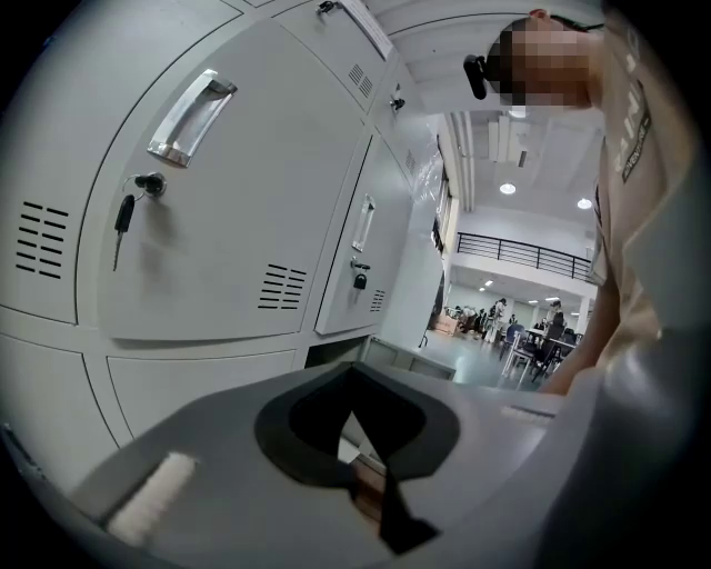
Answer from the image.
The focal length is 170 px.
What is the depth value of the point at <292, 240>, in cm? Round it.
Maybe 22 centimeters.
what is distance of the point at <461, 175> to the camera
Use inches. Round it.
The camera is 175 inches from the point at <461, 175>.
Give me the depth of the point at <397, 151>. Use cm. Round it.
That's 38 centimeters.
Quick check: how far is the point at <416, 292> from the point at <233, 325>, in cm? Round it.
Approximately 56 centimeters.
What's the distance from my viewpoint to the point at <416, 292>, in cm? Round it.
59 centimeters.
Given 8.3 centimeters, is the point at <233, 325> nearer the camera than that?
No
